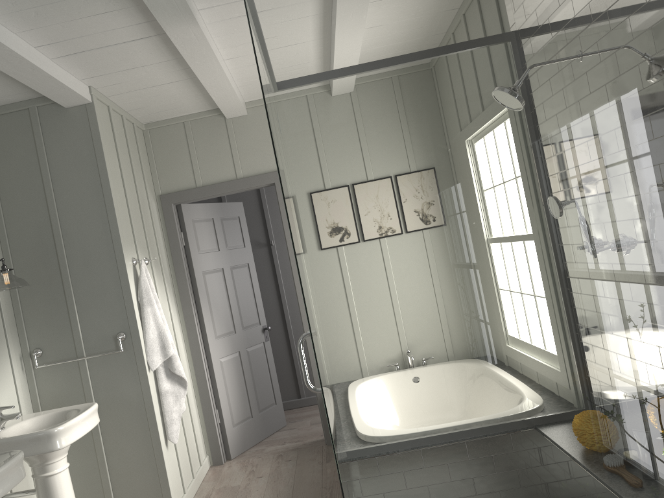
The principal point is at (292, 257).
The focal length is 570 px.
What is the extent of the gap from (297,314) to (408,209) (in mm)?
4284

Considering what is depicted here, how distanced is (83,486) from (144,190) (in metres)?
2.07

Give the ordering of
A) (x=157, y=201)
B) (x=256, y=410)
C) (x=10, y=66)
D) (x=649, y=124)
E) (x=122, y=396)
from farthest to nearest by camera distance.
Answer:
(x=256, y=410) → (x=157, y=201) → (x=122, y=396) → (x=10, y=66) → (x=649, y=124)

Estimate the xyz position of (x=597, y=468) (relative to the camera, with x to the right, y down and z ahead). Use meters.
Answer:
(0.85, 0.59, 1.60)

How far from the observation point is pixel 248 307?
5111 mm

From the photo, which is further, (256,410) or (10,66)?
(256,410)

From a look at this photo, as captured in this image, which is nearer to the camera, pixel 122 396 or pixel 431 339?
pixel 431 339

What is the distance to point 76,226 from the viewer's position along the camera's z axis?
11.7 ft

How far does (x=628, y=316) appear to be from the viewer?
1.59m

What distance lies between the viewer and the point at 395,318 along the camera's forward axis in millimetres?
1630

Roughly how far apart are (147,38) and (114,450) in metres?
2.45

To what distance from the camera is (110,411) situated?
3574 mm

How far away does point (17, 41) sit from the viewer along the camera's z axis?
2.72 m

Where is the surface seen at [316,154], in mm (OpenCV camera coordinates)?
(72, -296, 1642)

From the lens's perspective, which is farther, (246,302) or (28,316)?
(246,302)

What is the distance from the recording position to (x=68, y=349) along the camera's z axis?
3587 millimetres

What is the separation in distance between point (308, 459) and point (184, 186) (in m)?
2.31

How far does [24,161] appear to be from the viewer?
3.60 meters

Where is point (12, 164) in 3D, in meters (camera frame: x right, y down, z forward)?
(-1.76, -0.59, 3.60)

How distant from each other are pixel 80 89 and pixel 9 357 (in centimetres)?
166

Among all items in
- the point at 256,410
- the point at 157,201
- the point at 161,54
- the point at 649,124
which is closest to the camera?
the point at 649,124

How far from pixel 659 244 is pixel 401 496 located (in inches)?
39.7

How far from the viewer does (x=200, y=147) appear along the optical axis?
457 cm
